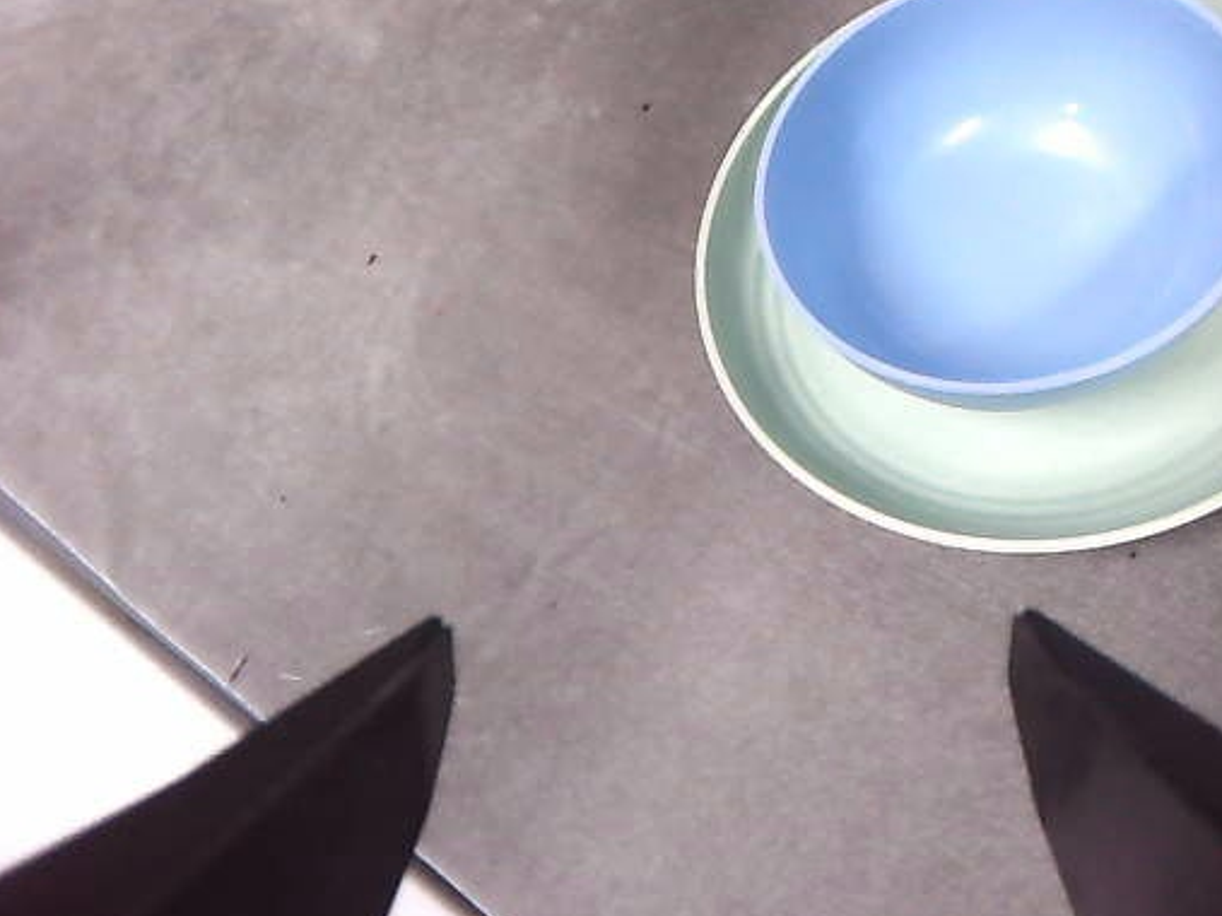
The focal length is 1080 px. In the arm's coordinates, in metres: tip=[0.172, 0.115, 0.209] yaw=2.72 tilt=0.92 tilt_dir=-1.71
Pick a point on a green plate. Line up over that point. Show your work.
Green plate: at (1126, 459)
Spot straight below the gripper: (976, 840)
Error right in the image ≈ 0.052 m
Error up in the image ≈ 0.098 m
Image right, in the arm's axes = (cos(yaw), sin(yaw)) = (cos(2.72), sin(2.72)) = (-0.912, 0.409)
Image up, in the arm's axes = (-sin(yaw), cos(yaw)) = (-0.409, -0.912)
Move = error right · image right + error up · image up = 0.052 · (-0.912, 0.409) + 0.098 · (-0.409, -0.912) = (-0.088, -0.068) m
New position = tip + move = (0.172, 0.115) + (-0.088, -0.068) = (0.084, 0.047) m
Distance to move = √((-0.088)² + (-0.068)²) = 0.111 m
Lined up already (within 0.02 m)? 0.111 ≥ 0.02, so no
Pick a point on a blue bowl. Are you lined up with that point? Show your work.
Blue bowl: at (1018, 169)
Spot straight below the gripper: (976, 840)
Error right in the image ≈ 0.035 m
Error up in the image ≈ 0.204 m
Image right, in the arm's axes = (cos(yaw), sin(yaw)) = (cos(2.72), sin(2.72)) = (-0.912, 0.409)
Image up, in the arm's axes = (-sin(yaw), cos(yaw)) = (-0.409, -0.912)
Move = error right · image right + error up · image up = 0.035 · (-0.912, 0.409) + 0.204 · (-0.409, -0.912) = (-0.115, -0.172) m
New position = tip + move = (0.172, 0.115) + (-0.115, -0.172) = (0.057, -0.057) m
Distance to move = √((-0.115)² + (-0.172)²) = 0.207 m
Lined up (within 0.02 m)? 0.207 ≥ 0.02, so no
